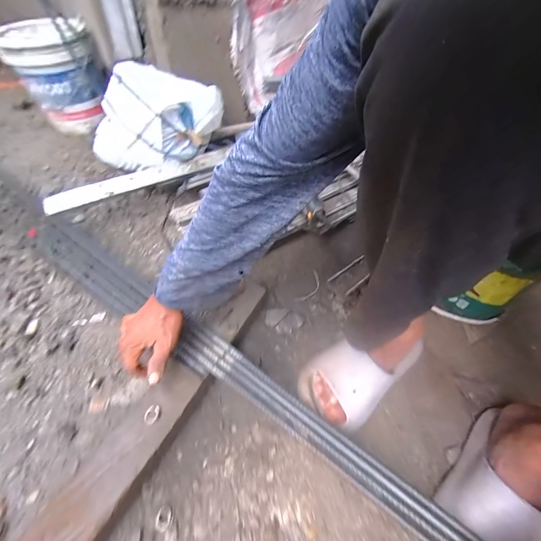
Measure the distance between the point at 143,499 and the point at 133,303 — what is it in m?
0.320

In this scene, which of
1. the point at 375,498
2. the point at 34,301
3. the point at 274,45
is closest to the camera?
the point at 375,498

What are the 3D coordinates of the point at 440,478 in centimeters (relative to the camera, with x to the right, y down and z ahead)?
(26.0, 31.8, 40.5)

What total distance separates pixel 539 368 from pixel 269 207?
2.061 feet

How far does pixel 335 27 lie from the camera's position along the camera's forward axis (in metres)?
0.194

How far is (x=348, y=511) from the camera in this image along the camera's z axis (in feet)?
1.223

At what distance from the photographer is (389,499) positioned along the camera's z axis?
33.3cm

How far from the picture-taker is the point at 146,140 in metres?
0.746

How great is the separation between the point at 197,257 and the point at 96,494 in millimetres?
322

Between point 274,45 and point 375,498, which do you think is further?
point 274,45

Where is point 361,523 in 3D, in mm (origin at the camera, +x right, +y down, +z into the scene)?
(126, 349, 365)

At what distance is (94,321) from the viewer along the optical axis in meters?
0.562

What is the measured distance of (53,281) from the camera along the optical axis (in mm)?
622

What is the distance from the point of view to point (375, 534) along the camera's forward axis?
14.20 inches

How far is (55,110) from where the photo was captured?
37.74 inches

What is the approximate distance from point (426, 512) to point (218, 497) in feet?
0.891

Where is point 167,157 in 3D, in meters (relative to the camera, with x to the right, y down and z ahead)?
(-0.297, -0.328, 0.766)

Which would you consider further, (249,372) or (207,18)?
(207,18)

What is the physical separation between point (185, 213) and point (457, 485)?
2.459 feet

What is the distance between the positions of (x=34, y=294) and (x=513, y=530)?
2.977ft

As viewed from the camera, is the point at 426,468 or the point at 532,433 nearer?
the point at 532,433

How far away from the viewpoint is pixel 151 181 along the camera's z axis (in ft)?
2.355

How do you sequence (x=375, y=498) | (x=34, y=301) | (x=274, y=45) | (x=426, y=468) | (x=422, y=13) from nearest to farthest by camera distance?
(x=422, y=13), (x=375, y=498), (x=426, y=468), (x=34, y=301), (x=274, y=45)
